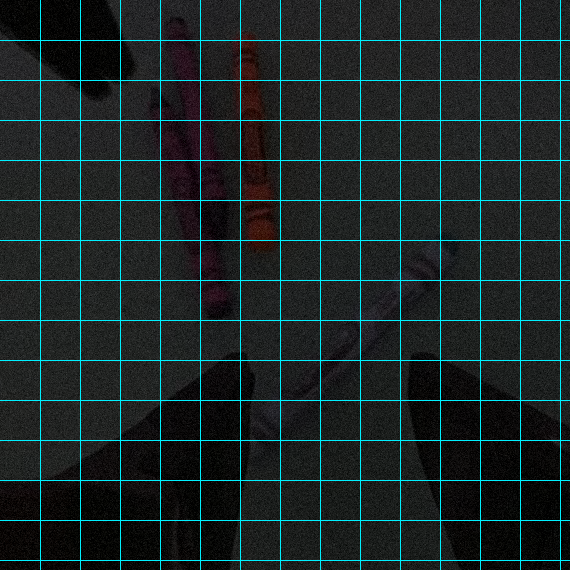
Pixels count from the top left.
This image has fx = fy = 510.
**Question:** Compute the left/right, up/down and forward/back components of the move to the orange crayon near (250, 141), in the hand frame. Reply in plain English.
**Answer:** Getting the fingertips onto the orange crayon near (250, 141) requires moving 0.02m left, 0.04m up and 0.07m forward.

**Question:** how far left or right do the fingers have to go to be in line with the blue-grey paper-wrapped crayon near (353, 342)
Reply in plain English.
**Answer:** I need to move sideways to line up with the blue-grey paper-wrapped crayon near (353, 342), and the move is 0.01m right.

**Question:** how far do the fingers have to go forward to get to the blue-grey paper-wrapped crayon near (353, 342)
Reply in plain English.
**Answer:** To be level with the blue-grey paper-wrapped crayon near (353, 342), the gripper must still advance 0.03m.

